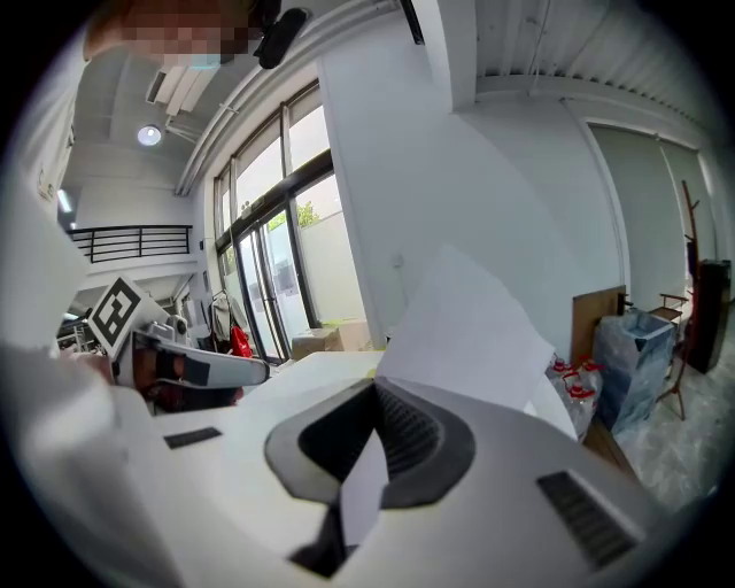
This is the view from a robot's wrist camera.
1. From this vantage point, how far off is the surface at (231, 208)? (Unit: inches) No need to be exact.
108 in
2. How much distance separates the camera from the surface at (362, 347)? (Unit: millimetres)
1892 mm
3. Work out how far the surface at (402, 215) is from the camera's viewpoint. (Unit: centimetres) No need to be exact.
129 cm
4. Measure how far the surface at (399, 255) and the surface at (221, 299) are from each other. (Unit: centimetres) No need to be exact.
306 cm
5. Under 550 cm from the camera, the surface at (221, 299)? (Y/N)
Y
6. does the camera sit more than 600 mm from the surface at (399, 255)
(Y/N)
Y
